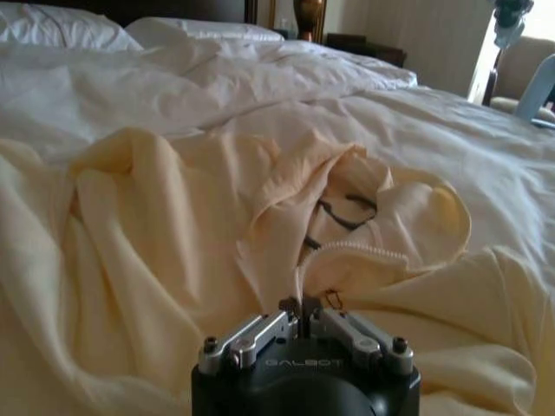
What depth would a depth sensor at the camera report for point [511, 67]? Answer in a sentence.
Seen from the camera, point [511, 67] lies at a depth of 2725 millimetres.
Estimate the distance from the camera to point [80, 101]. Answer in a sentence.
Point [80, 101] sits 467 millimetres from the camera.
How far from the camera would you say point [122, 198] is? Answer in a sentence.
Looking through the camera, point [122, 198] is about 304 millimetres away.
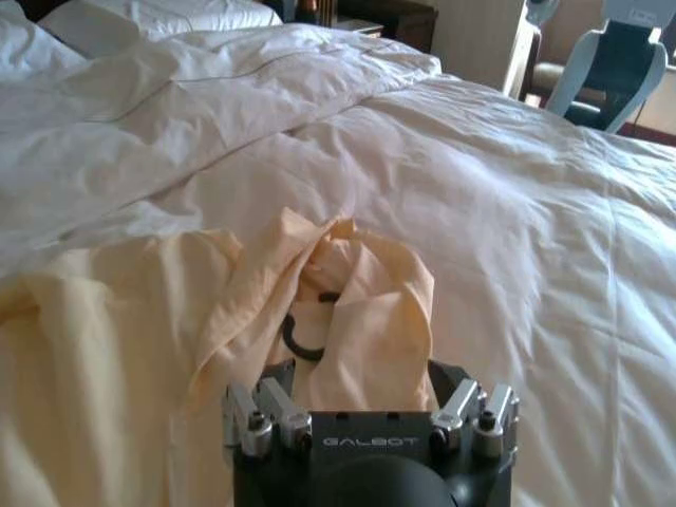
What depth would a depth sensor at the camera report for point [566, 254]? Answer in a sentence.
Seen from the camera, point [566, 254] lies at a depth of 523 millimetres.
Estimate the distance from the camera to point [398, 214]. Answer in a sentence.
Point [398, 214] sits 558 millimetres from the camera.
How far from the camera would you say point [551, 42] is? Answer in a sentence.
Looking through the camera, point [551, 42] is about 2849 millimetres away.
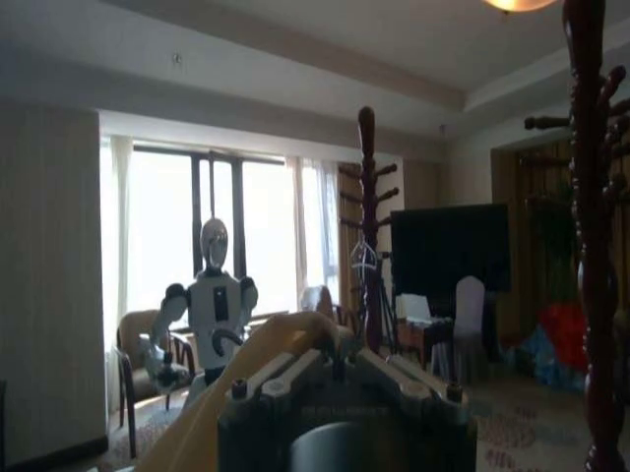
What depth would a depth sensor at the camera report for point [76, 30]? Answer in a sentence.
Seen from the camera, point [76, 30] lies at a depth of 2367 millimetres.
Estimate the distance from the camera to point [28, 127]. Answer in a sentence.
Point [28, 127] sits 2685 millimetres from the camera.
How far from the camera would you say point [270, 190] is? Answer in a sentence.
Looking through the camera, point [270, 190] is about 5116 millimetres away.
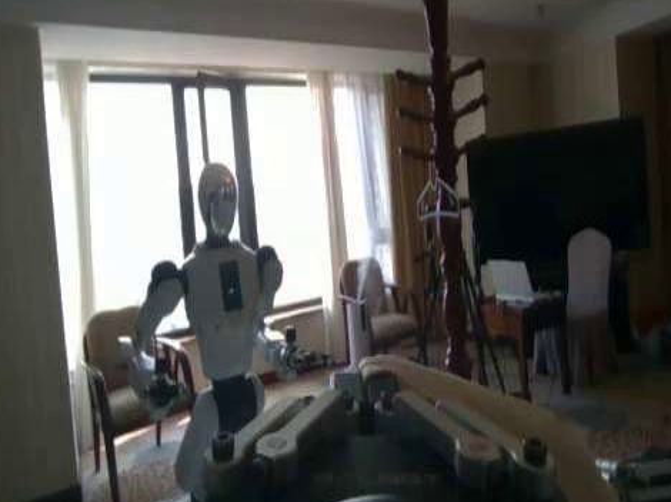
What depth would a depth sensor at the camera report for point [62, 469]? Answer in a sentence.
Seen from the camera, point [62, 469] lies at a depth of 2819 millimetres.
Estimate the distance from the camera to point [149, 149]. Answer in a sentence.
Point [149, 149] sits 4281 millimetres from the camera.
How far from the camera would you say point [387, 97] is? Answer in a sentence.
Looking through the camera, point [387, 97] is about 5461 millimetres away.
